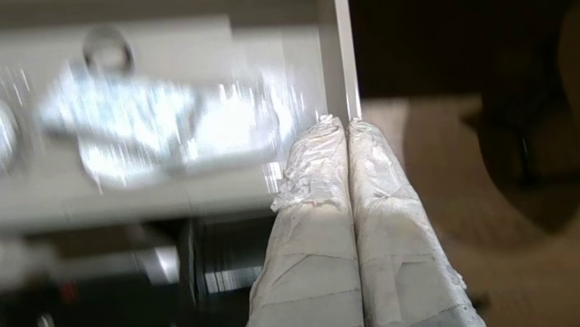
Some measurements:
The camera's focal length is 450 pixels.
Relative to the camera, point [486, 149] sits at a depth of 115.6 centimetres.
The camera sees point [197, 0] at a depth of 66.6 centimetres.
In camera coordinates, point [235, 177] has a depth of 62.3 centimetres.
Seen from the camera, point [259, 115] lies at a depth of 62.5 centimetres.
